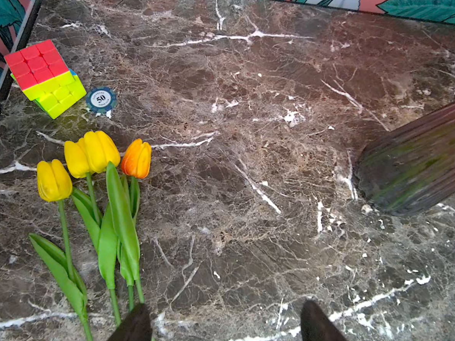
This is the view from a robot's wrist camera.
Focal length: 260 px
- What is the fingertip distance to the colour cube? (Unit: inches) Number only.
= 12.9
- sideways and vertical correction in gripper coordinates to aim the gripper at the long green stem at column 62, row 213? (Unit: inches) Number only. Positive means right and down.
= [-7.2, 3.4]
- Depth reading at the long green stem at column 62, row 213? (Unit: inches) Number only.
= 11.5
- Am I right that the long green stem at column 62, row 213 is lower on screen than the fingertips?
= no
